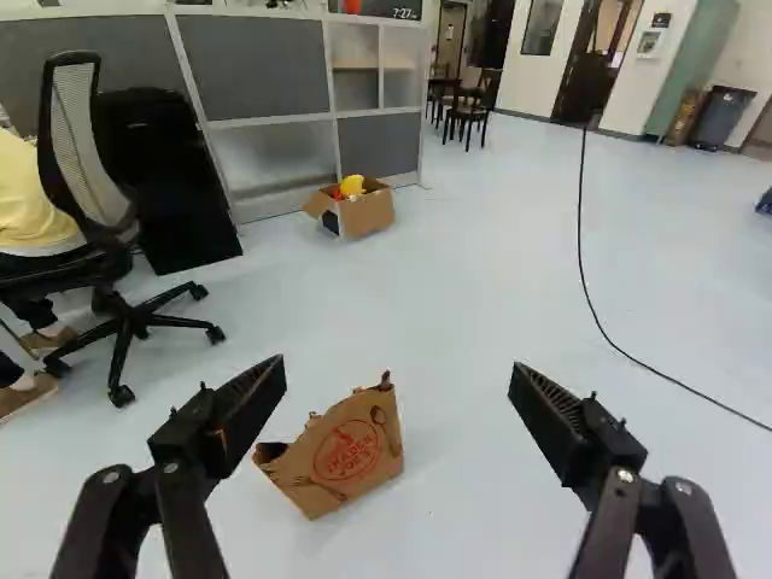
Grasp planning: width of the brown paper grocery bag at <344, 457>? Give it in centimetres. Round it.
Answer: 33 centimetres
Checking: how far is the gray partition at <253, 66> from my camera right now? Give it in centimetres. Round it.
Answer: 160 centimetres
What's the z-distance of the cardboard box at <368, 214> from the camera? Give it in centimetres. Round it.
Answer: 197 centimetres
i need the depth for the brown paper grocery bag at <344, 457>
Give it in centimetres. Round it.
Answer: 77 centimetres
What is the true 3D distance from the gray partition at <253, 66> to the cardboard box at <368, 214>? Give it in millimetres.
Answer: 1018 millimetres
